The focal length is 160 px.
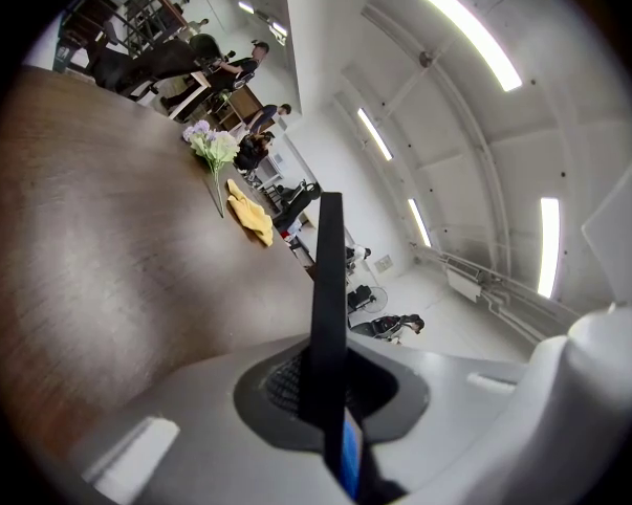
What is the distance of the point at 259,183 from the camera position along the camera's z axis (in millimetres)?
3861

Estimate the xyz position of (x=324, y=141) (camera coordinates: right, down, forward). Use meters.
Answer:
(0.212, -3.035, 3.830)

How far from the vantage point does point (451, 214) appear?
2782mm

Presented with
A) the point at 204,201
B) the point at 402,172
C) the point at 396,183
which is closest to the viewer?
the point at 204,201

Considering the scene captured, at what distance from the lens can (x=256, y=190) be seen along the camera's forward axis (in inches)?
147.59

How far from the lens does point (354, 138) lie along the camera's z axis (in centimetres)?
382.2

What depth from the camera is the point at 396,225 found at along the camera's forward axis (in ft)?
14.768

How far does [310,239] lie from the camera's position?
14.594ft

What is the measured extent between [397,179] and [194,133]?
181.34 inches

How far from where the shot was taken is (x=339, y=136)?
3.795 meters

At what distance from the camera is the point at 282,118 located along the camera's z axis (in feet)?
11.843

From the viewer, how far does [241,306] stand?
249 mm

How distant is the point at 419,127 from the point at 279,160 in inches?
135.09

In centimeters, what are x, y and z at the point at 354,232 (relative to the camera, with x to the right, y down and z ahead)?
(112.7, -60.0, 449.7)

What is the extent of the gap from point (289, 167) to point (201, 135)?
4215 millimetres

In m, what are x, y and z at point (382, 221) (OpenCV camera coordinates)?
(1.961, -0.932, 4.450)

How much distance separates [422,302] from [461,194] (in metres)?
2.713

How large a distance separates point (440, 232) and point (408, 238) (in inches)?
49.76

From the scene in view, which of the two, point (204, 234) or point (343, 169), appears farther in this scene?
point (343, 169)

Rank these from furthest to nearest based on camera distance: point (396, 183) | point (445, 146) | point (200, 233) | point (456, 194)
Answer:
point (396, 183) > point (456, 194) > point (445, 146) > point (200, 233)

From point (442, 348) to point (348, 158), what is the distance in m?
5.034

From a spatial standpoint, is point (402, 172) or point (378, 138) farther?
point (402, 172)
